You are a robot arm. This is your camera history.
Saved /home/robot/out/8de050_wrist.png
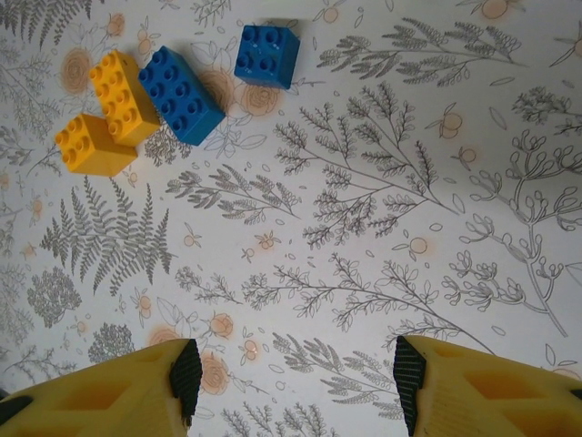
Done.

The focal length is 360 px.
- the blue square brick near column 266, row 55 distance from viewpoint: 21.3 cm
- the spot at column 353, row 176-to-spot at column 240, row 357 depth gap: 3.4 cm
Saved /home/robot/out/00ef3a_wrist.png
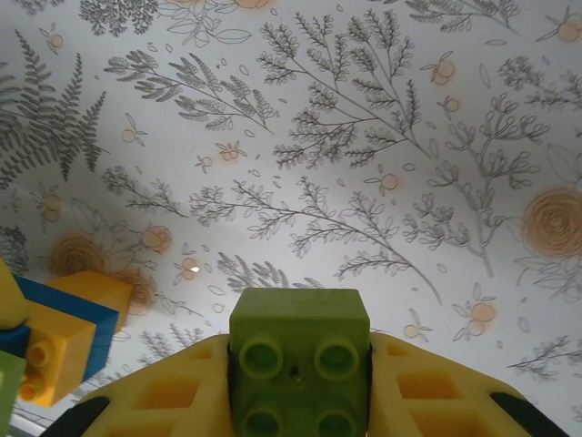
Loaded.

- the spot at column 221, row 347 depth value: 8.4 cm
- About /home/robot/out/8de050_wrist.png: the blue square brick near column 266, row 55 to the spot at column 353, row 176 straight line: 8.9 cm
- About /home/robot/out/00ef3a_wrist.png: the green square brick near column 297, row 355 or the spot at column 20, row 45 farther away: the spot at column 20, row 45
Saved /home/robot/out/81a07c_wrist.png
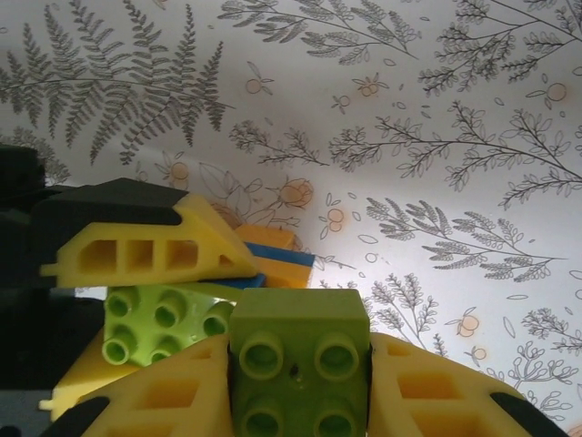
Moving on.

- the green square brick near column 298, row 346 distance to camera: 7.9 cm
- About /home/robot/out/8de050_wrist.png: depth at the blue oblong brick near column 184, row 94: 23.3 cm
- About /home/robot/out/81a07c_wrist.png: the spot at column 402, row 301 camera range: 21.0 cm
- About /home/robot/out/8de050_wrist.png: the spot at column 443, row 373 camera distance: 6.9 cm
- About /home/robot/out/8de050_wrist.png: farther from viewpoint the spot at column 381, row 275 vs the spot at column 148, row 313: the spot at column 148, row 313
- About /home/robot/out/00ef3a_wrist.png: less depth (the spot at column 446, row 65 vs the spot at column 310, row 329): the spot at column 310, row 329
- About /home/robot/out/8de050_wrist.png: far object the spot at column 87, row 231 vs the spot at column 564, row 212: the spot at column 87, row 231
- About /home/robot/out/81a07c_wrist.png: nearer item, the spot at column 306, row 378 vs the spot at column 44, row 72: the spot at column 306, row 378
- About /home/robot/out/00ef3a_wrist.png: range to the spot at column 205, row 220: 21.7 cm
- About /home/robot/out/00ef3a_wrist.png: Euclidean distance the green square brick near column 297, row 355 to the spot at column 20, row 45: 26.1 cm
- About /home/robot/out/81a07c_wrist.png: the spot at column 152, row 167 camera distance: 21.8 cm
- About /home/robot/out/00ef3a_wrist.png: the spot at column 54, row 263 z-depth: 22.9 cm
